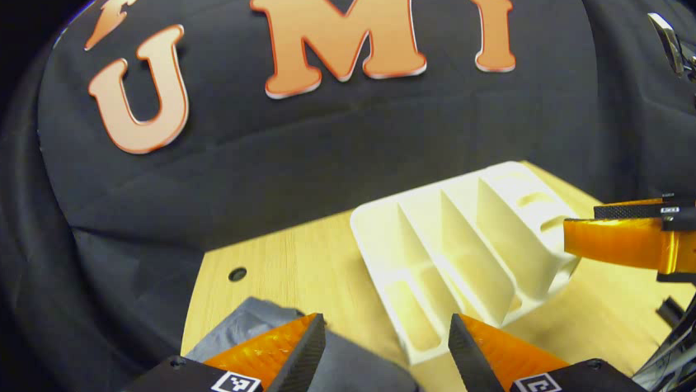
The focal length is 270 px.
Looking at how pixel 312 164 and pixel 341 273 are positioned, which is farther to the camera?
pixel 312 164

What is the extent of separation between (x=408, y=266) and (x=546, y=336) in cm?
30.1

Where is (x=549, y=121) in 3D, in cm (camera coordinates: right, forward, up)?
(68.3, 68.6, 31.5)

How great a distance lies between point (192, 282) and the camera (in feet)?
2.58

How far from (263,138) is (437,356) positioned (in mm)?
606

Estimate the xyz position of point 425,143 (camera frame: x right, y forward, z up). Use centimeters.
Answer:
(20.5, 68.2, 16.6)

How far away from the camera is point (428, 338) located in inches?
13.48

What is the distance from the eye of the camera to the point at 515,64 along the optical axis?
55.7cm

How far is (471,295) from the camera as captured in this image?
1.291ft

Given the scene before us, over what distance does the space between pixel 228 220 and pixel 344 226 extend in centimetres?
33.8

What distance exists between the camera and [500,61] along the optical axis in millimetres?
550

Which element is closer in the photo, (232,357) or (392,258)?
(232,357)

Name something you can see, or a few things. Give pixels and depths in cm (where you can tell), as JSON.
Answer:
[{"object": "white bookshelf", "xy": [467, 242]}, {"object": "wooden table", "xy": [293, 266], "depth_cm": 58.5}]

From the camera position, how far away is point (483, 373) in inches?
2.77

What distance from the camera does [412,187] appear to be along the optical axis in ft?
2.51

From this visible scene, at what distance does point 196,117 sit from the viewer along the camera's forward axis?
0.52 m

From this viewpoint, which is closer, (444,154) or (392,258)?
(392,258)

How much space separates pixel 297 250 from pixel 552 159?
0.97m
